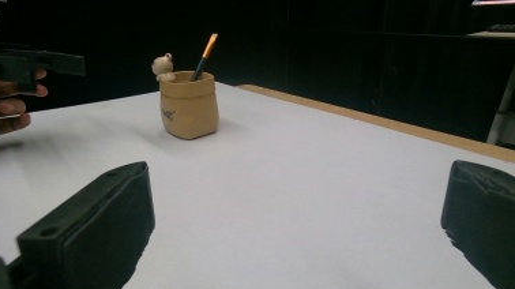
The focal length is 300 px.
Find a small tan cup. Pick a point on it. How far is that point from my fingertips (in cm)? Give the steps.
Where the fingertips would meet: pixel (292, 168), depth ≈ 11.2 cm
Small tan cup: pixel (190, 115), depth ≈ 38.4 cm
Ahead = object depth - fingertip depth = 38.4 - 11.2 = 27.2 cm
Right of the fingertips ≈ -11.1 cm
Down from the fingertips ≈ -5.3 cm
Distance = √(ahead² + right² + down²) = √(27.2² + (-11.1)² + (-5.3)²) = 29.9 cm
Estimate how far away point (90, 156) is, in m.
0.354
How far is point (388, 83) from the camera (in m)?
1.586
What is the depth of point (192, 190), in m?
0.285
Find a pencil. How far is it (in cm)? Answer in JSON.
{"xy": [200, 66], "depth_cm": 41.3}
